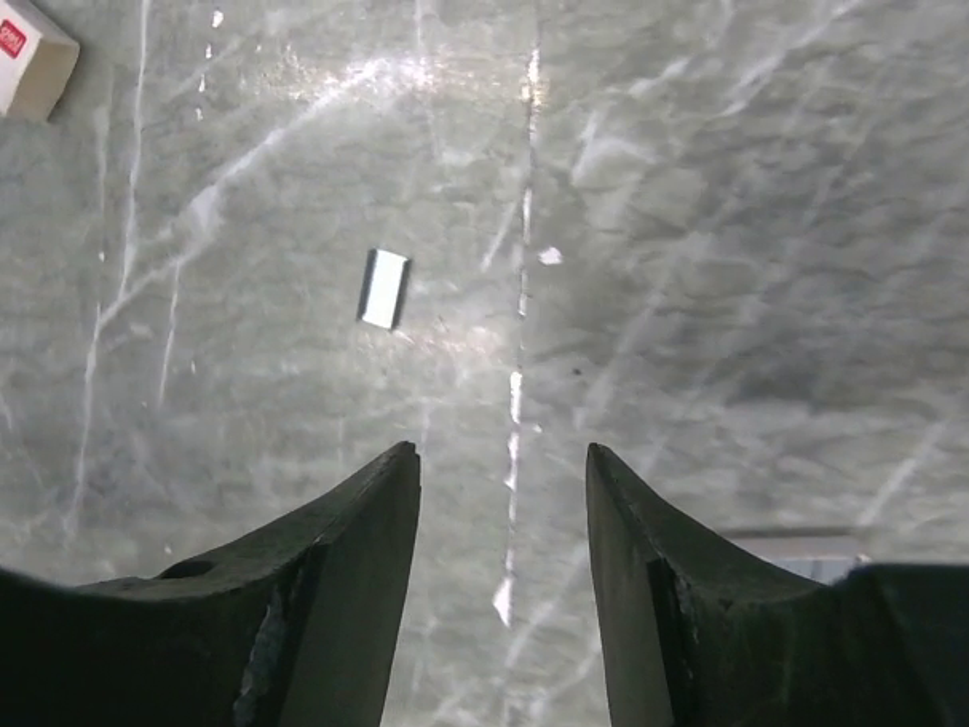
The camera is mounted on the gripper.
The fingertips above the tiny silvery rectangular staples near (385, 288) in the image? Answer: No
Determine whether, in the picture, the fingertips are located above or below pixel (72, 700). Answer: Above
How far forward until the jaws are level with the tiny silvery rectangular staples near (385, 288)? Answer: Roughly 3.2 inches
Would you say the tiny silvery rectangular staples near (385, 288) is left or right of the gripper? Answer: Left
